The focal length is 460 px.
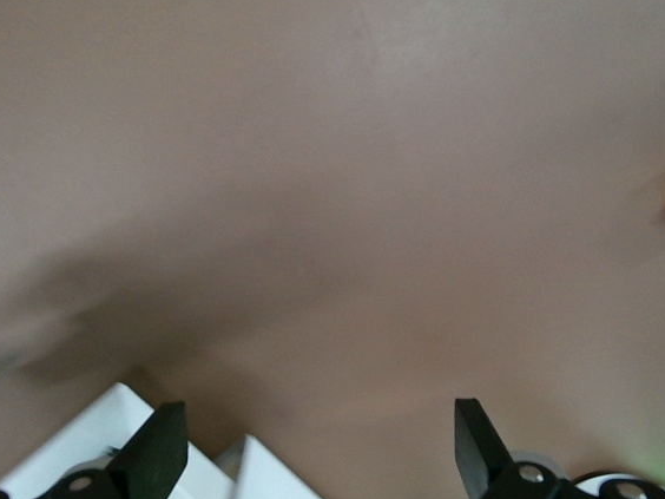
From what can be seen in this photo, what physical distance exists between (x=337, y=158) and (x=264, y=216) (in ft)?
0.341

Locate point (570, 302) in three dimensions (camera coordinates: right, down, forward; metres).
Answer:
(0.297, 0.066, 0.558)

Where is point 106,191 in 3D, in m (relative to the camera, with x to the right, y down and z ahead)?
(-0.244, -0.063, 0.500)

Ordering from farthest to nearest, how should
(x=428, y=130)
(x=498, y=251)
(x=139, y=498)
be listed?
(x=498, y=251) → (x=428, y=130) → (x=139, y=498)

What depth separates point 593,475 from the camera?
0.637 metres

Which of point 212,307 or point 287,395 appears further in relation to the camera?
point 287,395

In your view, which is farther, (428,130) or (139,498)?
(428,130)

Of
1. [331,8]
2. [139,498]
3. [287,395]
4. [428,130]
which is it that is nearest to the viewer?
[139,498]

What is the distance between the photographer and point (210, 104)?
0.479 metres

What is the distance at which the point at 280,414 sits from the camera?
1.922 feet

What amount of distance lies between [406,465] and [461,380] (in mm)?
144

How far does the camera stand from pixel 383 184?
0.509 meters

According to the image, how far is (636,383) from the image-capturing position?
0.597 metres

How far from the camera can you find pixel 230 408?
0.580 metres

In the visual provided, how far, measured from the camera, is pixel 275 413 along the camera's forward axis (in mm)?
585

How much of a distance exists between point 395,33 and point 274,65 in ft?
0.427

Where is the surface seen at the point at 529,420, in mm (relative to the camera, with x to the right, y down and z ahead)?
(266, 230, 605)

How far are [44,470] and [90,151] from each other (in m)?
0.330

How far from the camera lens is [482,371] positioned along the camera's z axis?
1.904 ft

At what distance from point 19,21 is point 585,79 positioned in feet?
1.921

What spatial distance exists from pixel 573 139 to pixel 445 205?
0.535 feet

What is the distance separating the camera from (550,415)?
60.5cm
